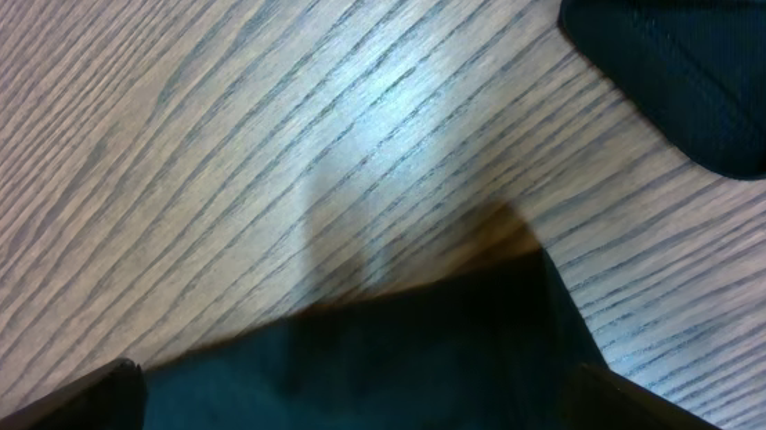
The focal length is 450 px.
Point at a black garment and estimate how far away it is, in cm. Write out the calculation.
Position in the image: (407, 380)
Endpoints: (186, 360), (603, 361)
Span in the image = √((603 - 186)² + (361 - 360)²) = 417 px
Physical span ≈ 16.6 cm
Depth = focal length × physical span / span in the image = 450 × 16.6 / 417 = 17.9 cm
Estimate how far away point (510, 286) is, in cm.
16.0
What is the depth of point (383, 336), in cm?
17.2
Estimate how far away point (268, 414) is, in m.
0.188
